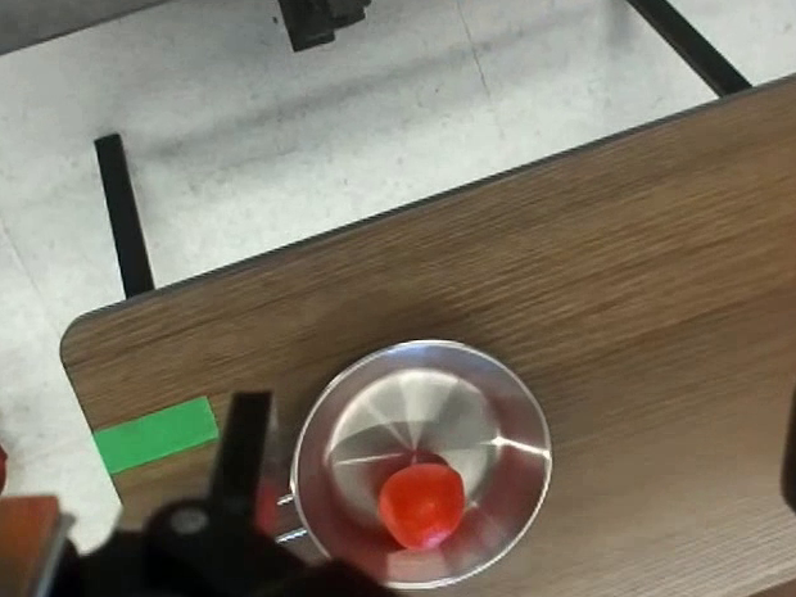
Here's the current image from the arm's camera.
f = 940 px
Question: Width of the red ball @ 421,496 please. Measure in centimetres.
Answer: It measures about 4.7 centimetres.

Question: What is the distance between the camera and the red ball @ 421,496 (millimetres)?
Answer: It's 511 millimetres away.

